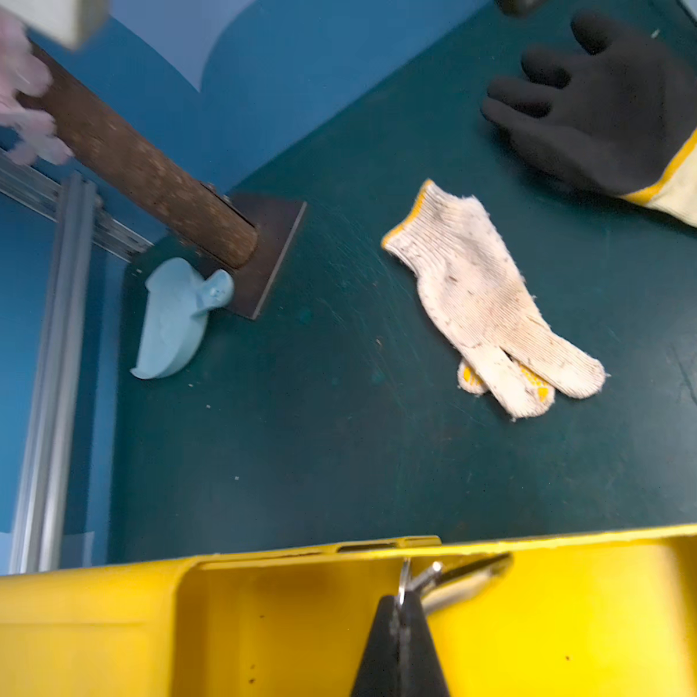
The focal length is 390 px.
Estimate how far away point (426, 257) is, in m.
0.35
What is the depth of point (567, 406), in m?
0.28
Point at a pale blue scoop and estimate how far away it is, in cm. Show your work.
Position in the image: (183, 296)
Endpoints: (164, 376), (194, 269)
Size in pixels = √((194 - 164)² + (376 - 269)²) = 111 px
Actual size ≈ 12.4 cm
Distance = focal length × actual size / size in pixels = 390 × 12.4 / 111 = 43.6 cm
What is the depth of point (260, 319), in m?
0.43
